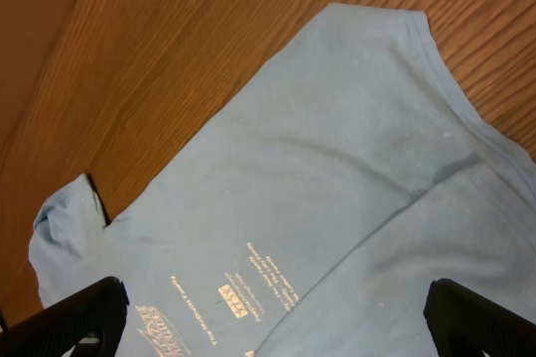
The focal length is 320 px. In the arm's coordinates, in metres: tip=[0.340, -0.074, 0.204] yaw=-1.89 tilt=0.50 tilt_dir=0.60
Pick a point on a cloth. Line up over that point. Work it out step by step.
Cloth: at (345, 192)
Spot straight below the gripper: (371, 187)
Error right in the image ≈ -0.022 m
Error up in the image ≈ -0.006 m
Image right, in the arm's axes = (cos(yaw), sin(yaw)) = (cos(-1.89), sin(-1.89)) = (-0.314, -0.949)
Image up, in the arm's axes = (-sin(yaw), cos(yaw)) = (0.949, -0.314)
Move = error right * image right + error up * image up = -0.022 * (-0.314, -0.949) + (-0.006) * (0.949, -0.314) = (0.001, 0.023) m
New position = tip + move = (0.340, -0.074) + (0.001, 0.023) = (0.341, -0.051) m
Distance to move = sqrt(0.001^2 + 0.023^2) = 0.023 m
Lined up before moving (within 0.02 m)? 0.023 >= 0.02, so no
